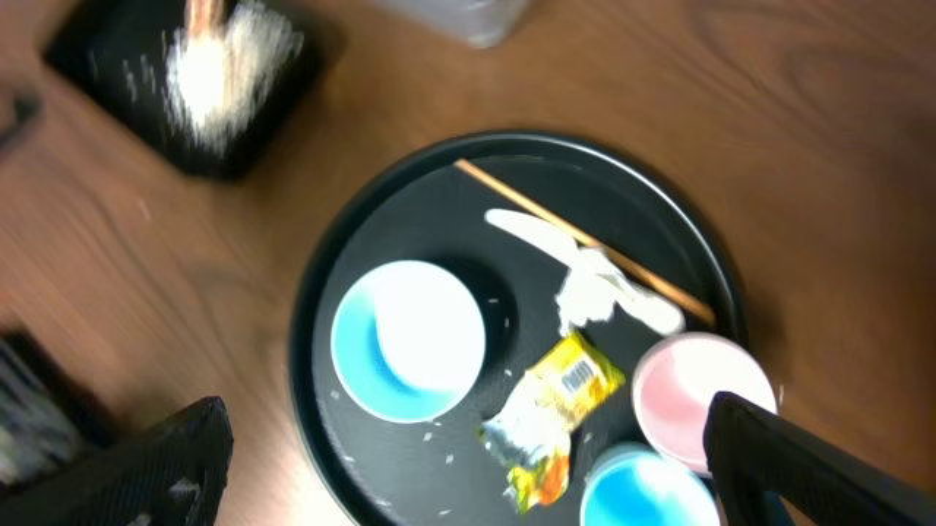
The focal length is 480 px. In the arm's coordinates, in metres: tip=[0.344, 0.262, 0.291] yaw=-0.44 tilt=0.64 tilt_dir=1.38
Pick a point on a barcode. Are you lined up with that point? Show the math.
Barcode: at (576, 377)
Going straight down, the gripper lands at: (531, 373)
Error right in the image ~ 0.032 m
Error up in the image ~ -0.003 m
Image right, in the arm's axes = (cos(yaw), sin(yaw)) = (cos(-0.44), sin(-0.44)) = (0.905, -0.426)
Image up, in the arm's axes = (-sin(yaw), cos(yaw)) = (0.426, 0.905)
Move = error right * image right + error up * image up = 0.032 * (0.905, -0.426) + (-0.003) * (0.426, 0.905) = (0.028, -0.016) m
New position = tip + move = (0.344, 0.262) + (0.028, -0.016) = (0.372, 0.246) m
Length of the move = sqrt(0.028**2 + (-0.016)**2) = 0.032 m
Lined up (within 0.02 m)? 0.032 >= 0.02, so no
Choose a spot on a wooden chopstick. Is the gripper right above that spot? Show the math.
Wooden chopstick: at (632, 268)
Going straight down, the gripper lands at: (531, 373)
Error right in the image ~ 0.078 m
Error up in the image ~ 0.080 m
Image right, in the arm's axes = (cos(yaw), sin(yaw)) = (cos(-0.44), sin(-0.44)) = (0.905, -0.426)
Image up, in the arm's axes = (-sin(yaw), cos(yaw)) = (0.426, 0.905)
Move = error right * image right + error up * image up = 0.078 * (0.905, -0.426) + 0.080 * (0.426, 0.905) = (0.105, 0.039) m
New position = tip + move = (0.344, 0.262) + (0.105, 0.039) = (0.449, 0.301) m
Length of the move = sqrt(0.105**2 + 0.039**2) = 0.112 m
Lined up (within 0.02 m)? 0.112 >= 0.02, so no
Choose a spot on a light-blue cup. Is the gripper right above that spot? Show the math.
Light-blue cup: at (645, 491)
Going straight down, the gripper lands at: (531, 373)
Error right in the image ~ 0.068 m
Error up in the image ~ -0.066 m
Image right, in the arm's axes = (cos(yaw), sin(yaw)) = (cos(-0.44), sin(-0.44)) = (0.905, -0.426)
Image up, in the arm's axes = (-sin(yaw), cos(yaw)) = (0.426, 0.905)
Move = error right * image right + error up * image up = 0.068 * (0.905, -0.426) + (-0.066) * (0.426, 0.905) = (0.033, -0.089) m
New position = tip + move = (0.344, 0.262) + (0.033, -0.089) = (0.377, 0.173) m
Length of the move = sqrt(0.033**2 + (-0.089)**2) = 0.095 m
Lined up (within 0.02 m)? 0.095 >= 0.02, so no
